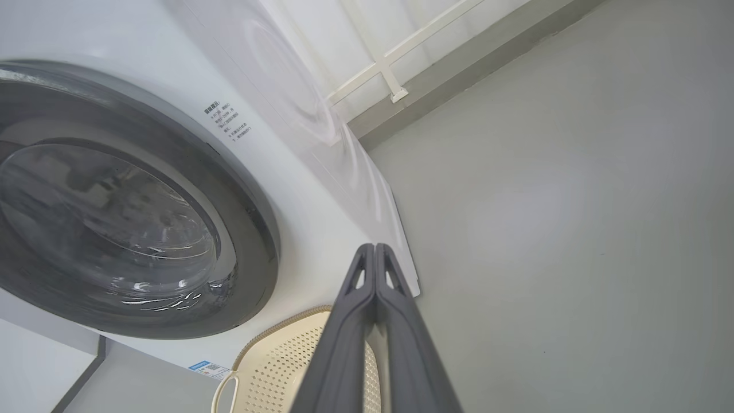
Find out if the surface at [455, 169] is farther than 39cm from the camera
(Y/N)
Y
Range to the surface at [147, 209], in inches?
16.3in
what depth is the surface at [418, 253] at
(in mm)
699mm
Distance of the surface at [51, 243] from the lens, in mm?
443mm
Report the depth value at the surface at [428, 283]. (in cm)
62.6cm
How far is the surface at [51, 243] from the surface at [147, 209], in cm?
20.0cm
